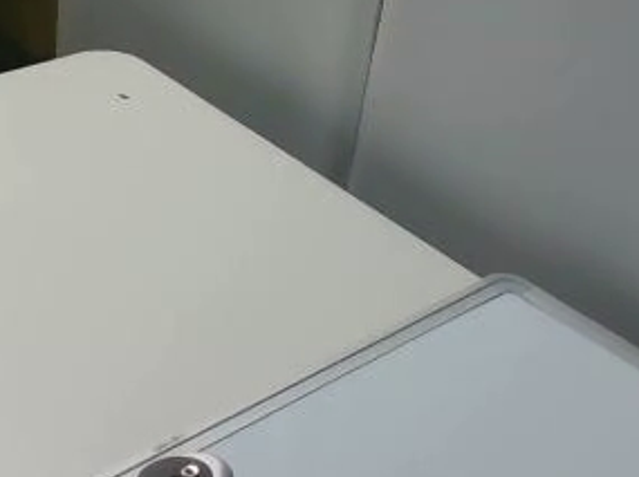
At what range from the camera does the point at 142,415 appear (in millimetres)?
751

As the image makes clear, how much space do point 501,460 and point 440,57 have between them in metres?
0.31

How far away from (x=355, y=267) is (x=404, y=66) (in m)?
0.16

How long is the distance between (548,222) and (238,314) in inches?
8.74

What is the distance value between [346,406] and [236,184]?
0.25 metres

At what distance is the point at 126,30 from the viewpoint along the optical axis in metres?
1.21

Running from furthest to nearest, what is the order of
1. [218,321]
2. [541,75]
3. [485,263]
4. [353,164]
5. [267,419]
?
[353,164] > [485,263] > [541,75] > [218,321] > [267,419]

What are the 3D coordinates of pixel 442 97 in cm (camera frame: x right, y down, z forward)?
(8.4, -9.7, 96.2)

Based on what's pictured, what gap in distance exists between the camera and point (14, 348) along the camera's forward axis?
783mm

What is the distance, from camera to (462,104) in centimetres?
95.0

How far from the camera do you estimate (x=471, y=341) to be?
0.84 metres

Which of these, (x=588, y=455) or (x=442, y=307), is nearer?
(x=588, y=455)

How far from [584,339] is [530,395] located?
0.242 ft

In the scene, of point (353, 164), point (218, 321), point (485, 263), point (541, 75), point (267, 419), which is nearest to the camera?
point (267, 419)

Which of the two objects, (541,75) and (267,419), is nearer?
(267,419)

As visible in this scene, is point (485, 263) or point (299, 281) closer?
point (299, 281)

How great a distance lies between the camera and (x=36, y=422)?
73.4 centimetres

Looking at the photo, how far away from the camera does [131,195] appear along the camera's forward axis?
93.8 cm

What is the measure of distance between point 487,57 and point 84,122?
0.30 metres

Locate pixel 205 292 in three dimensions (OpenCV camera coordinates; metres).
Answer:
(-0.072, 0.034, 0.857)

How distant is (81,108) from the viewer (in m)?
1.03

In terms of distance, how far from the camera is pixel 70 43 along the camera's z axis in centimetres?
128.6

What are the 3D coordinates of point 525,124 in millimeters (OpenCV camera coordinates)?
(133, -74, 916)
